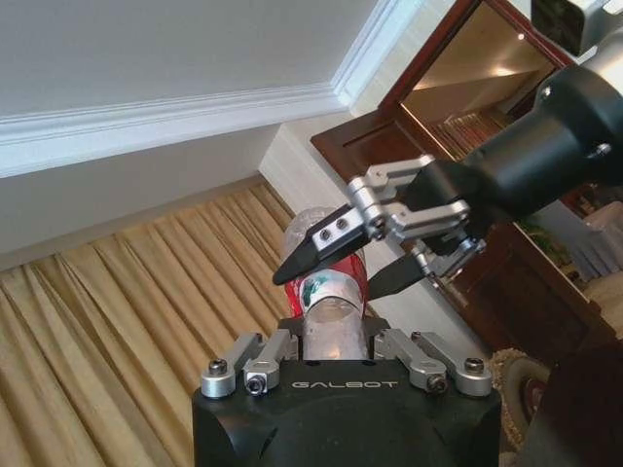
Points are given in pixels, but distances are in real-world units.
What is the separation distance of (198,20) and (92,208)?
1.029 metres

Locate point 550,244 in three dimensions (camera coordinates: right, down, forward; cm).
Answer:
(209.1, 5.7, 335.8)

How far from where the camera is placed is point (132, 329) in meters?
2.081

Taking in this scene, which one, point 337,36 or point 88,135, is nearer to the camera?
point 88,135

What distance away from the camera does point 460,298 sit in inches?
79.48

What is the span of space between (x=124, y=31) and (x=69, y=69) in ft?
0.843

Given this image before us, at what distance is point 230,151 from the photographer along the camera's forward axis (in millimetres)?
2280

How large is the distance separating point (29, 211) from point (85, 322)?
26.37 inches

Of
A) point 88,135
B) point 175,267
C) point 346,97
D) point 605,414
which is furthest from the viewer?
point 346,97

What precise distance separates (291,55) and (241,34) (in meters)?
0.471

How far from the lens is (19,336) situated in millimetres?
1817

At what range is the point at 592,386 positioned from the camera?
61.2 cm

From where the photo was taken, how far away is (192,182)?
91.11 inches

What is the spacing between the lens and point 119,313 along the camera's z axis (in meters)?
2.094

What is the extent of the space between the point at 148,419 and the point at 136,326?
493 millimetres

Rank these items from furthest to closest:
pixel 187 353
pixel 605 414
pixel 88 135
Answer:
pixel 187 353 → pixel 88 135 → pixel 605 414

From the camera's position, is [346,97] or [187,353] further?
[346,97]

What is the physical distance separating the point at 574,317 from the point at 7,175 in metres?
2.849

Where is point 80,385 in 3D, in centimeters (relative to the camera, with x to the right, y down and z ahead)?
(-110.8, 70.2, 180.7)

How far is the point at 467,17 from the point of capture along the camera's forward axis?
2289mm

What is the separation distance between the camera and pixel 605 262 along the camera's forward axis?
121.73 inches

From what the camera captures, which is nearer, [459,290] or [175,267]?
[459,290]

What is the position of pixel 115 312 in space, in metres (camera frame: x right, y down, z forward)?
(-1.086, 0.409, 2.090)
